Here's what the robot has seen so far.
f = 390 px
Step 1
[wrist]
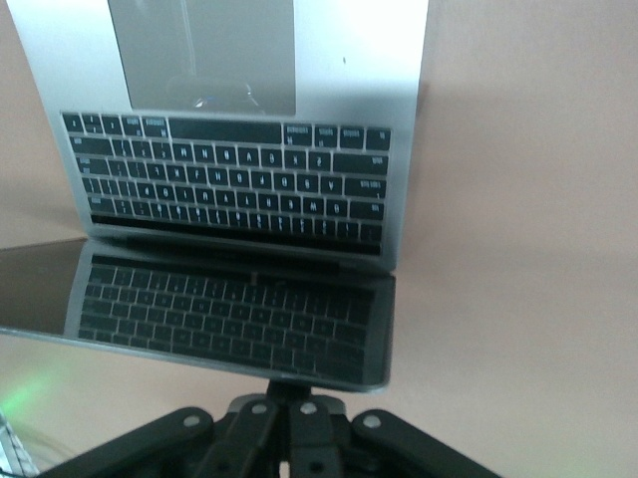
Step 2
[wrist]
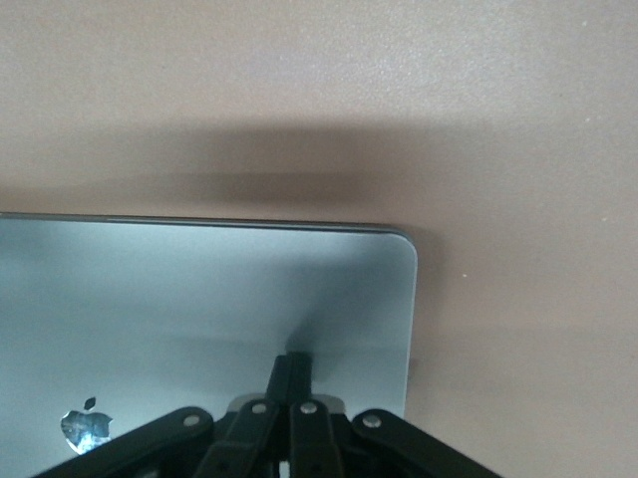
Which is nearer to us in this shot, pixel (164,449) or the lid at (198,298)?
Pixel (164,449)

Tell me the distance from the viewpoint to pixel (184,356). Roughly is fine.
173 mm

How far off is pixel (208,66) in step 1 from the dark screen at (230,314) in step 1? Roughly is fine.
176 mm

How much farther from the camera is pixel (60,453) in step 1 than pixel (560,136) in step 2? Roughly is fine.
486 mm

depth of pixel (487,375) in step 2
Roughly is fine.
168 mm

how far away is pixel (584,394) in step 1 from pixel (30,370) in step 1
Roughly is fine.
668 mm

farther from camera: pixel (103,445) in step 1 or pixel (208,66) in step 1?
Pixel (208,66) in step 1

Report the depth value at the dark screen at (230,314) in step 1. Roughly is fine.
256 mm

